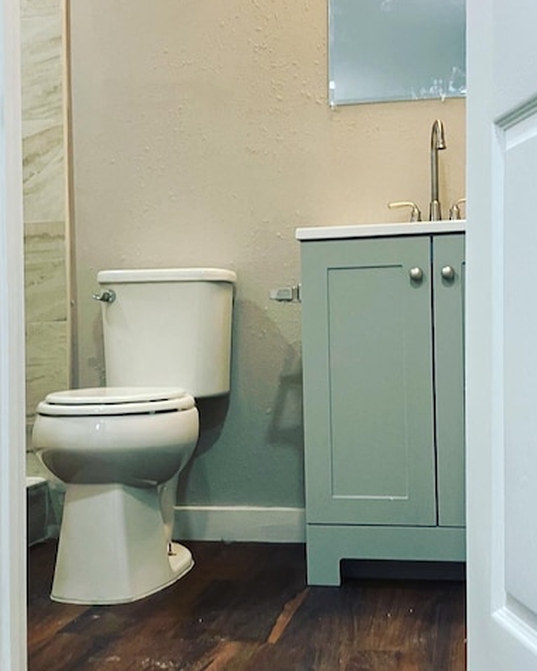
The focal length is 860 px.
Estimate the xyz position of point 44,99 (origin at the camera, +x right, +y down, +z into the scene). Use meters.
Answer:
(-0.68, -0.72, 2.63)

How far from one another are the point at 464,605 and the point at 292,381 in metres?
0.85

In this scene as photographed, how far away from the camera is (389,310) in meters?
2.01

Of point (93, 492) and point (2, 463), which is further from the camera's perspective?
point (93, 492)

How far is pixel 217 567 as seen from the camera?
2254 millimetres

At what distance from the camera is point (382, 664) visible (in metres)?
1.49

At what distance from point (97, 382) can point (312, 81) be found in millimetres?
1097

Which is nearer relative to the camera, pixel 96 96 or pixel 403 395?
pixel 403 395

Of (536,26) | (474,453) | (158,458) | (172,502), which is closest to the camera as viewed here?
(536,26)

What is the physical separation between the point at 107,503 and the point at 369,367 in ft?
2.24

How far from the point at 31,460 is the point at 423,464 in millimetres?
1248

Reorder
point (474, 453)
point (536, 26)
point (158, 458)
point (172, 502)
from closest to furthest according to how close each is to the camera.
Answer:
point (536, 26)
point (474, 453)
point (158, 458)
point (172, 502)

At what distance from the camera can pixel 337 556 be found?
205cm

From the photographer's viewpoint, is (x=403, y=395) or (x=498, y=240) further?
(x=403, y=395)

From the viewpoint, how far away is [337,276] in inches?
80.4

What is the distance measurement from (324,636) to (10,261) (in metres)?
0.94

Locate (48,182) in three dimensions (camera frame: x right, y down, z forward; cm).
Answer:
(-67, -47, 263)

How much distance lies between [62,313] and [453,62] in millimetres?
1343

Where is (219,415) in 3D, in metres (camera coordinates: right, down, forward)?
(-0.15, 0.24, 2.54)

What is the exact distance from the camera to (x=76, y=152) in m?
2.65

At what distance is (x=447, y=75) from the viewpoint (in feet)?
7.82

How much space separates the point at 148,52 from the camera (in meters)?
2.60

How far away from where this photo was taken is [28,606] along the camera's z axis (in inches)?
75.4
